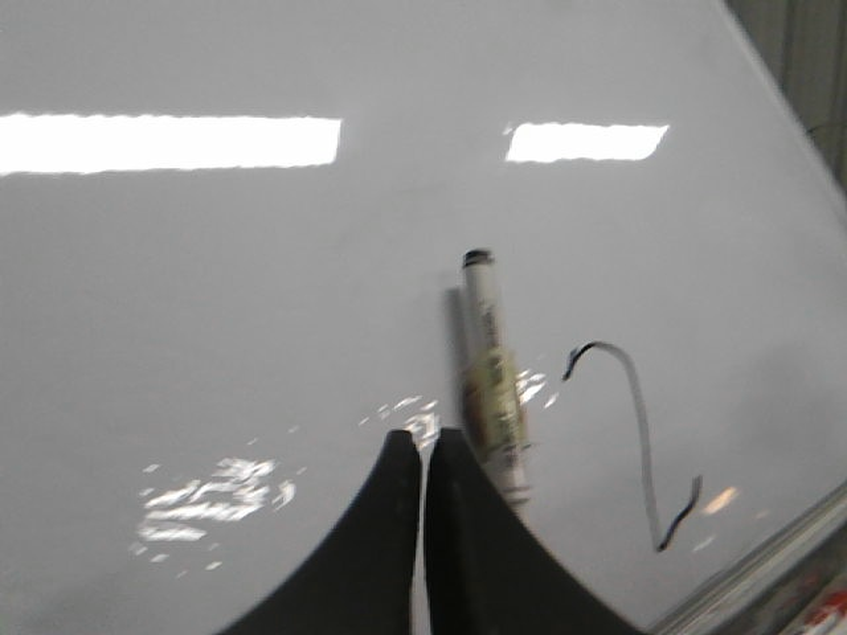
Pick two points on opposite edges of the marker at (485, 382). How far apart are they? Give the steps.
Real span ≈ 2.3 cm
Edge pixels: (465, 386), (516, 378)
Span in pixels = √((516 - 465)² + (386 - 378)²) = 52 px
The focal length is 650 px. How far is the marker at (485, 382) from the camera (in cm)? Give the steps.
Distance from the camera = focal length · real span / span in pixels = 650 · 2.3 / 52 = 28.7 cm
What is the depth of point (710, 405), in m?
0.38
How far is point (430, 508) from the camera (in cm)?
9.5
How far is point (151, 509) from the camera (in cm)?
21.8
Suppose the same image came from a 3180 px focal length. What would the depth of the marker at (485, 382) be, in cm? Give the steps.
Distance from the camera = focal length · real span / span in pixels = 3180 · 2.3 / 52 = 140.7 cm
